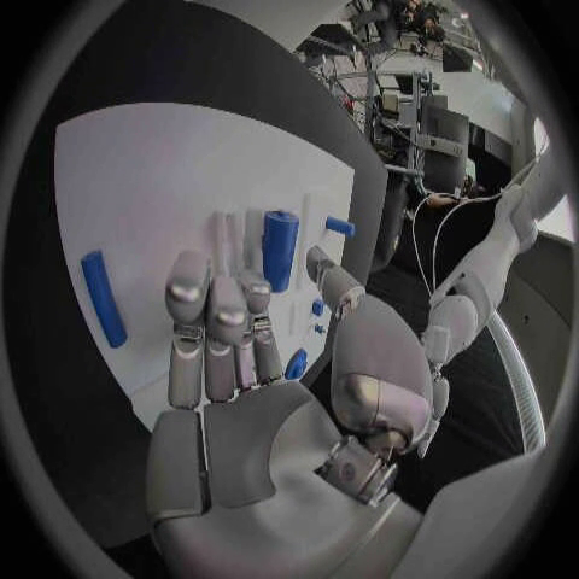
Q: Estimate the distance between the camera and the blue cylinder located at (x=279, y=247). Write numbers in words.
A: Fourteen centimetres
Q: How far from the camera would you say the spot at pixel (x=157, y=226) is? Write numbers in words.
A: Eight centimetres
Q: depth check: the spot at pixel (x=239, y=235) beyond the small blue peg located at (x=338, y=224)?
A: No
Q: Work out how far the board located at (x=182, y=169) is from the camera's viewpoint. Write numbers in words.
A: Eight centimetres
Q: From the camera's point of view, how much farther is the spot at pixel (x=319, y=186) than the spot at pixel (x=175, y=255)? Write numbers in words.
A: Nine centimetres
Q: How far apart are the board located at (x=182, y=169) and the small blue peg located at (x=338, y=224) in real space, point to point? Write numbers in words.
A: Nineteen centimetres
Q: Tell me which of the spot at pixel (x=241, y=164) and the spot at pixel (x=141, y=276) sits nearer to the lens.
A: The spot at pixel (x=141, y=276)
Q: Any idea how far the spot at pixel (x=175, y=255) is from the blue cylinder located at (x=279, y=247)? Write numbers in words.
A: Eight centimetres
